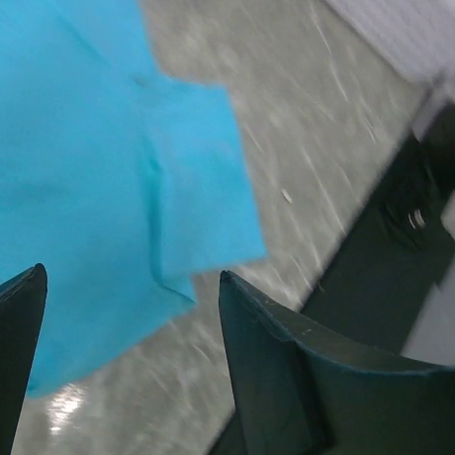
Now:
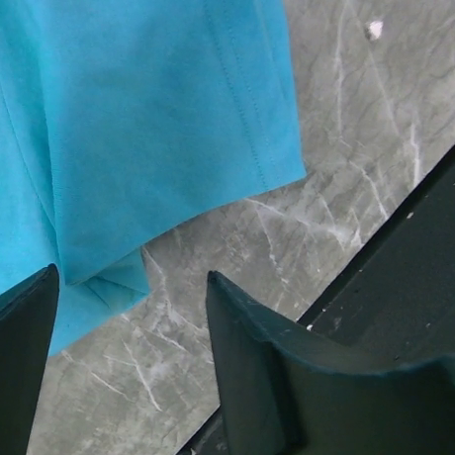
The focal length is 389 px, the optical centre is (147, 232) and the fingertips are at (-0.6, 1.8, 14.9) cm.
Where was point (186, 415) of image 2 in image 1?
[209, 421]
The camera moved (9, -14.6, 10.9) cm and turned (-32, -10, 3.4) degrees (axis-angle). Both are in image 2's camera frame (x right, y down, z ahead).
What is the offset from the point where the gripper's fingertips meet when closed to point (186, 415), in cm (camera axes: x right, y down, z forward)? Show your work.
Same point in image 1: (209, 421)
Lens distortion: small
With the camera's turn undone = (209, 421) rotated by (32, 10, -3.4) degrees = (278, 187)
Parallax in y = 187 - 415 = -228 px
Pixels from centre = 187 - 232 = -45 px
Depth = (focal length * move down - pixels from centre * move ahead) / parallax = (389 * (-14.6) - (-45) * 10.9) / (-228) = (-5679.4 - (-490.5)) / (-228) = -5188.9 / (-228) = 22.8 cm
Right of the camera: about 2.3 cm
Down from the camera: about 10.9 cm
Offset = (right, down, depth) - fingertips = (2.3, 10.9, 22.8) - (-0.6, 1.8, 14.9) = (2.9, 9.1, 7.9) cm
If I closed now, would that point be between the fingertips? no
